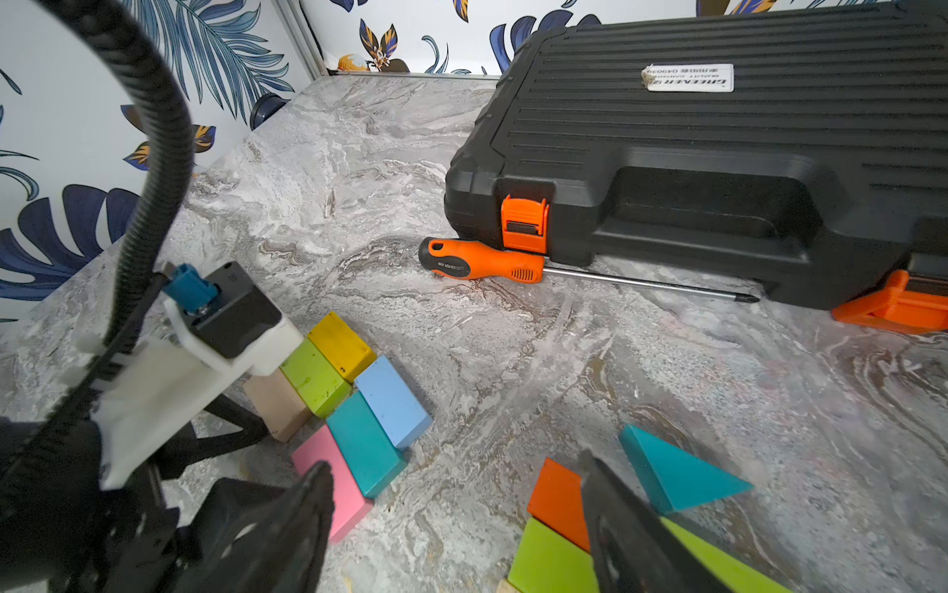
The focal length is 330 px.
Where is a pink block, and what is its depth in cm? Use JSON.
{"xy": [321, 449], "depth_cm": 22.7}
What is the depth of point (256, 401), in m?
0.260
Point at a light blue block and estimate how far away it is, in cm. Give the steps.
Location: (400, 412)
Endpoints: (366, 369), (416, 437)
Apparent span = sqrt((416 - 366)^2 + (437 - 369)^2) = 84 px
Actual span ≈ 6.3 cm
Distance = focal length * actual span / apparent span = 330 * 6.3 / 84 = 24.8 cm
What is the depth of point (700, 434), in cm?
20.0
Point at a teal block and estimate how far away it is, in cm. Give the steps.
Location: (373, 458)
Endpoints: (338, 407), (388, 483)
Apparent span = sqrt((388 - 338)^2 + (483 - 407)^2) = 91 px
Actual span ≈ 6.3 cm
Distance = focal length * actual span / apparent span = 330 * 6.3 / 91 = 22.8 cm
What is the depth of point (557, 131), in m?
0.267
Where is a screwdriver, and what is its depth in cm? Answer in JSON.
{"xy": [465, 260], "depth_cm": 27.7}
